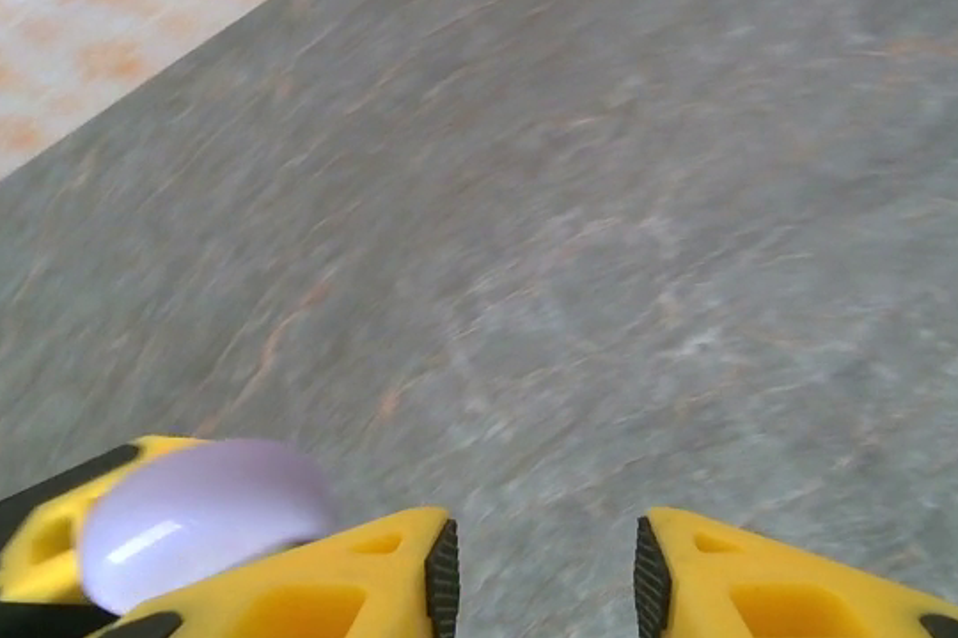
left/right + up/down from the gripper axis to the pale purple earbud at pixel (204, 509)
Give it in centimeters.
left by 6.8, down by 2.9
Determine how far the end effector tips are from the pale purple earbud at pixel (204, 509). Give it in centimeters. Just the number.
8.1
